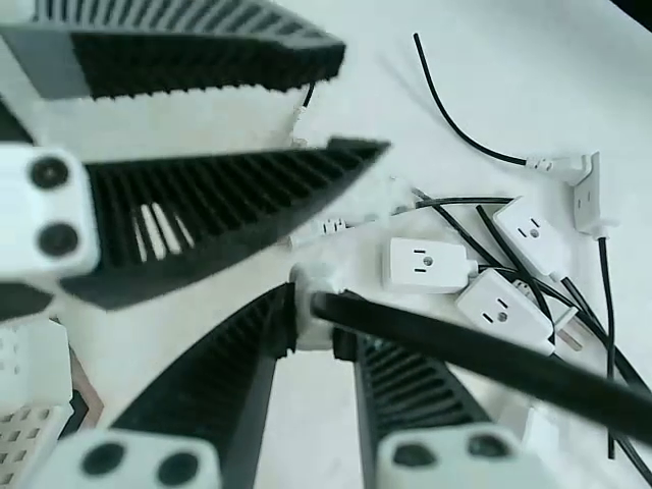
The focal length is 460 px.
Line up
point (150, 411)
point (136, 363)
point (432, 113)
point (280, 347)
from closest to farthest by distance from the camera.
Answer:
point (150, 411) → point (280, 347) → point (136, 363) → point (432, 113)

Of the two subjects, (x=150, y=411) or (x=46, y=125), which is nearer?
(x=150, y=411)

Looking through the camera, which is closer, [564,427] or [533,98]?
[564,427]

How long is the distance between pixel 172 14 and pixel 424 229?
0.773ft

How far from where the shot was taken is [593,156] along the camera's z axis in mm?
312

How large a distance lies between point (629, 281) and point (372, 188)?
0.591ft

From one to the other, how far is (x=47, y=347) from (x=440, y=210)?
0.237 m

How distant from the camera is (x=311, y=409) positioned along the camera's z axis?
255 mm

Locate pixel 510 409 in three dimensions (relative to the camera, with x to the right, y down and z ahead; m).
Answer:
(0.100, 0.093, 0.262)

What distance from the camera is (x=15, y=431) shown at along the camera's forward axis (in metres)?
0.219

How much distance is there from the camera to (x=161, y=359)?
25.8 cm

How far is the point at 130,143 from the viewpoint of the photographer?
31.0 centimetres

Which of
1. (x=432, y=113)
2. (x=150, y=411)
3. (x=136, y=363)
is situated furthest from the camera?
(x=432, y=113)

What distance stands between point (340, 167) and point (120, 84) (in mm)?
47

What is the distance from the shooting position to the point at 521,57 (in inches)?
14.93

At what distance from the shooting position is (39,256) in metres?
0.067

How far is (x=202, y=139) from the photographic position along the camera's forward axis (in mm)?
316

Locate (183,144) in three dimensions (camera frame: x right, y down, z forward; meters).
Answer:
(-0.103, -0.069, 0.313)

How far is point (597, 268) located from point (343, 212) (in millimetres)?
172

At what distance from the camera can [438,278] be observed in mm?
270

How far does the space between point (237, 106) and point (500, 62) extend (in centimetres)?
21.4

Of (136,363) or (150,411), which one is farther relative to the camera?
(136,363)

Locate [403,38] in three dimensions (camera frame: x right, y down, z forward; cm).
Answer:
(5.6, -16.8, 37.4)
